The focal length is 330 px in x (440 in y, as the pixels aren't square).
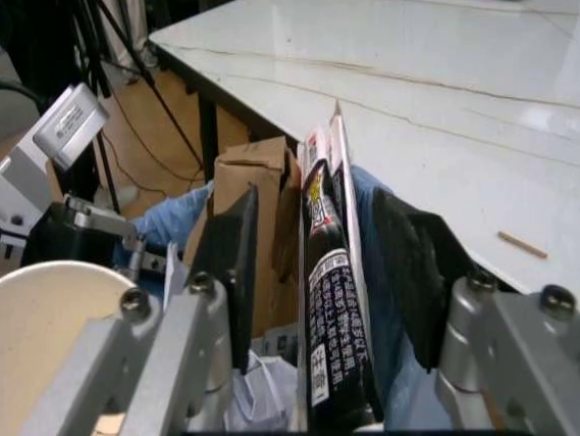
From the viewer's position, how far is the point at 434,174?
14.15 inches

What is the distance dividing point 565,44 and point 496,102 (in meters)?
0.19

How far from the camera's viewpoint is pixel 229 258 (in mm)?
98

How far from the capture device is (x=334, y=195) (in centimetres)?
17.9

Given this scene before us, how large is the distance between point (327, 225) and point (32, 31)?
1391mm

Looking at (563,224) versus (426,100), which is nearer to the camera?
(563,224)

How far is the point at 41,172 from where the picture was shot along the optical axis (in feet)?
0.68

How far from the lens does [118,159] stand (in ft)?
6.91

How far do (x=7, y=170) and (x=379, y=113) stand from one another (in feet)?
1.30

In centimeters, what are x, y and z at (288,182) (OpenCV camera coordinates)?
(-0.1, -1.6, 20.1)

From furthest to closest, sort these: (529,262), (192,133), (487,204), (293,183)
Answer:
1. (192,133)
2. (487,204)
3. (529,262)
4. (293,183)

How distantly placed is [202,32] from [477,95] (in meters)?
0.61

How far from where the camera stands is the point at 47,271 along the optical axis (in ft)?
0.42

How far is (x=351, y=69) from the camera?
0.55 meters

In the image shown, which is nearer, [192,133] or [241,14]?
[241,14]

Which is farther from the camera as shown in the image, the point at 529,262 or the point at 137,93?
the point at 137,93

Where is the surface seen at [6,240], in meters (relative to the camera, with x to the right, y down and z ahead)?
(-0.172, 0.010, 0.195)

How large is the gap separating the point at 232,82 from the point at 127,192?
58.32 inches

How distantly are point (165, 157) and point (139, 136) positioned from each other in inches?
14.52

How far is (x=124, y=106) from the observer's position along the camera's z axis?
261.9 centimetres

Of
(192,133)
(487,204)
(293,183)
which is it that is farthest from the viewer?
(192,133)

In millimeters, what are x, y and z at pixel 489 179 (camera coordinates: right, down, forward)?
(205, -30, 343)

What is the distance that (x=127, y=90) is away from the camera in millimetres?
2817
